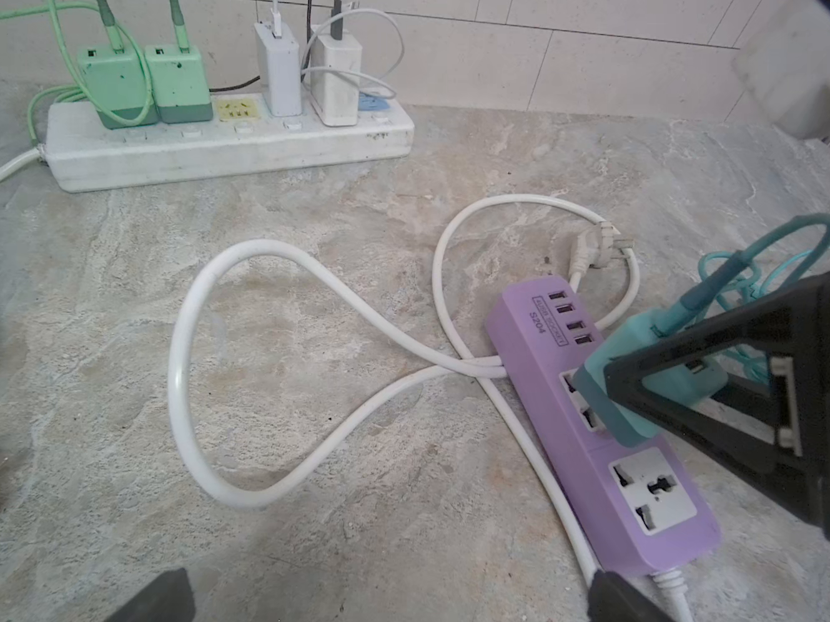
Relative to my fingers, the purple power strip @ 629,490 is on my right.
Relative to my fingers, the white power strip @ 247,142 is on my left.
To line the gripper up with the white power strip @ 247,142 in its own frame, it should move 11.3 cm left and 7.7 cm up.
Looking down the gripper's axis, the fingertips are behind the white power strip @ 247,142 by 32.7 cm.
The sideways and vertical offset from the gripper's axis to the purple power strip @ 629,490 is 12.0 cm right and 6.0 cm down.
